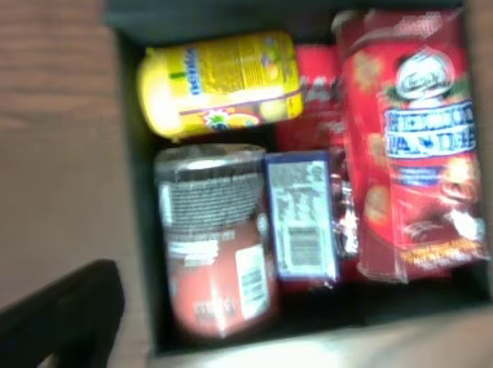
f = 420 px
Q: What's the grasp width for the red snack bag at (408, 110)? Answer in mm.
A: 71
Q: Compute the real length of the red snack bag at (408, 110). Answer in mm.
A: 142
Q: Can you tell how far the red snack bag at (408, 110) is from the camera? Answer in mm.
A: 225
